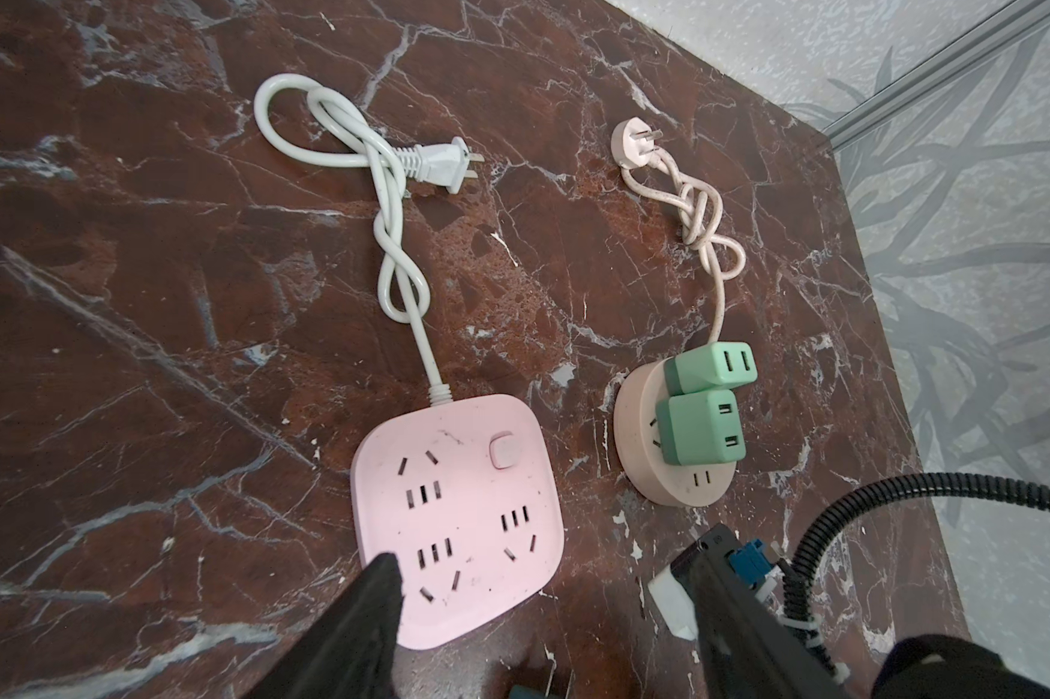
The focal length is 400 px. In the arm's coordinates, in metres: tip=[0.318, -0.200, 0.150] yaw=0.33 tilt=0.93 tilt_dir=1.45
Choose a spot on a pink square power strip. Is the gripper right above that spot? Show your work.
Pink square power strip: at (454, 490)
Spot straight below the gripper: (422, 541)
Error right in the image ~ 0.013 m
Error up in the image ~ 0.022 m
Image right, in the arm's axes = (cos(yaw), sin(yaw)) = (cos(0.33), sin(0.33)) = (0.946, 0.324)
Image up, in the arm's axes = (-sin(yaw), cos(yaw)) = (-0.324, 0.946)
Move = error right * image right + error up * image up = 0.013 * (0.946, 0.324) + 0.022 * (-0.324, 0.946) = (0.005, 0.025) m
New position = tip + move = (0.318, -0.200) + (0.005, 0.025) = (0.323, -0.175) m
Distance to move = sqrt(0.005**2 + 0.025**2) = 0.025 m
Lined up (within 0.02 m)? 0.025 >= 0.02, so no
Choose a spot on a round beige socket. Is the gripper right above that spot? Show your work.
Round beige socket: at (670, 485)
Spot straight below the gripper: (422, 541)
Error right in the image ~ 0.161 m
Error up in the image ~ 0.025 m
Image right, in the arm's axes = (cos(yaw), sin(yaw)) = (cos(0.33), sin(0.33)) = (0.946, 0.324)
Image up, in the arm's axes = (-sin(yaw), cos(yaw)) = (-0.324, 0.946)
Move = error right * image right + error up * image up = 0.161 * (0.946, 0.324) + 0.025 * (-0.324, 0.946) = (0.144, 0.076) m
New position = tip + move = (0.318, -0.200) + (0.144, 0.076) = (0.462, -0.124) m
Distance to move = sqrt(0.144**2 + 0.076**2) = 0.163 m
Lined up (within 0.02 m)? 0.163 >= 0.02, so no
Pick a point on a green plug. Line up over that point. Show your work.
Green plug: at (698, 419)
Spot straight below the gripper: (422, 541)
Error right in the image ~ 0.152 m
Error up in the image ~ 0.060 m
Image right, in the arm's axes = (cos(yaw), sin(yaw)) = (cos(0.33), sin(0.33)) = (0.946, 0.324)
Image up, in the arm's axes = (-sin(yaw), cos(yaw)) = (-0.324, 0.946)
Move = error right * image right + error up * image up = 0.152 * (0.946, 0.324) + 0.060 * (-0.324, 0.946) = (0.124, 0.106) m
New position = tip + move = (0.318, -0.200) + (0.124, 0.106) = (0.442, -0.094) m
Distance to move = sqrt(0.124**2 + 0.106**2) = 0.163 m
Lined up already (within 0.02 m)? 0.163 >= 0.02, so no
